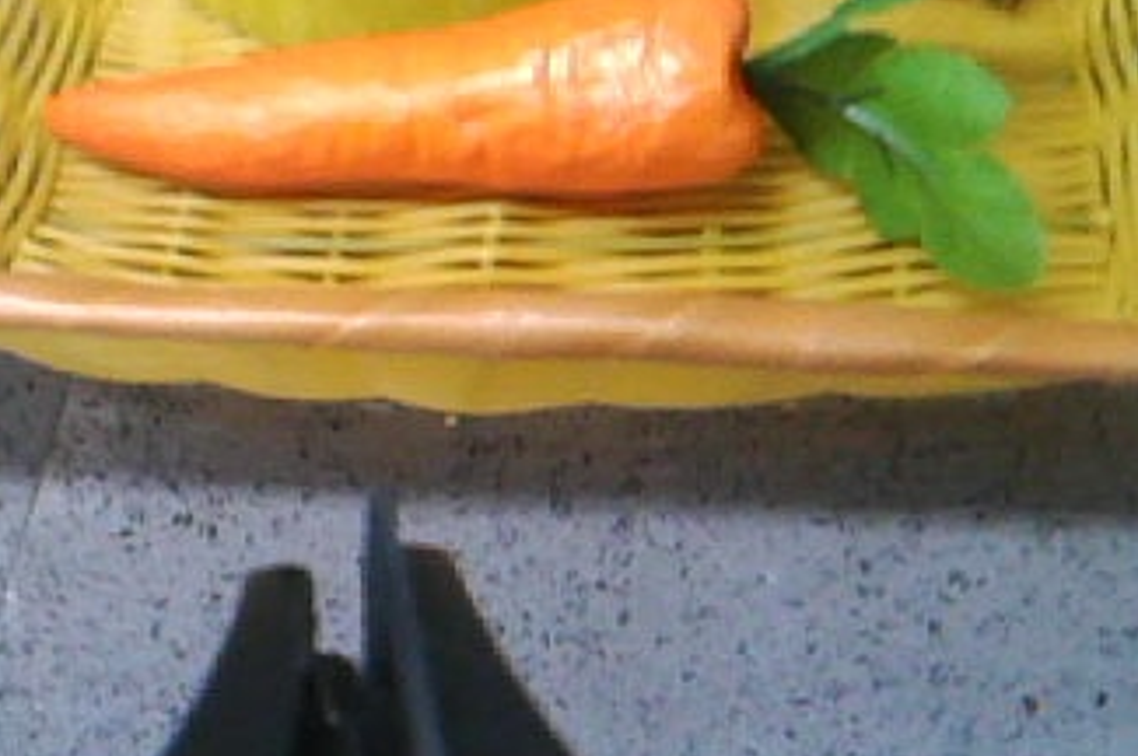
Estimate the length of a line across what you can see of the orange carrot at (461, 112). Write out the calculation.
Actual size ≈ 12.2 cm
Opposite edges: (121, 164), (741, 71)
Apparent size = √((741 − 121)² + (164 − 71)²) = 627 px
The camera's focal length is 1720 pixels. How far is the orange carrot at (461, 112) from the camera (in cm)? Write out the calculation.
Depth = focal length × actual size ÷ apparent size = 1720 × 12.2 ÷ 627 = 33.5 cm
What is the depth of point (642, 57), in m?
0.32
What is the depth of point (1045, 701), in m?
0.28
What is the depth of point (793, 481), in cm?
31.3
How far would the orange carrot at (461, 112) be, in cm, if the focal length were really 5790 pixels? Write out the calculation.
Depth = focal length × actual size ÷ apparent size = 5790 × 12.2 ÷ 627 = 112.7 cm
